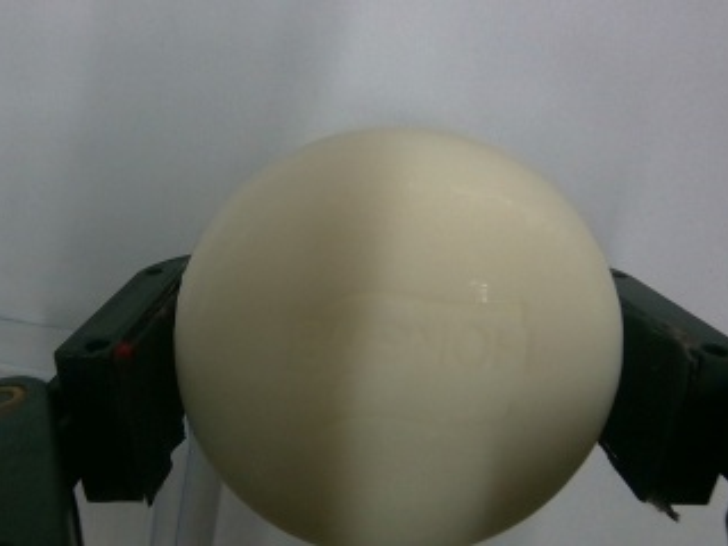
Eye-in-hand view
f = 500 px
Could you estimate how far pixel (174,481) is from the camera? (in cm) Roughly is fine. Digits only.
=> 11
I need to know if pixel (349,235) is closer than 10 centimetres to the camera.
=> yes
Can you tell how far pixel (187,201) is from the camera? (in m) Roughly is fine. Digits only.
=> 0.10
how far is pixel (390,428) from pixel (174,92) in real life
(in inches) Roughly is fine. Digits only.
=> 3
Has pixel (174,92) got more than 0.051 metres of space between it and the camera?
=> yes
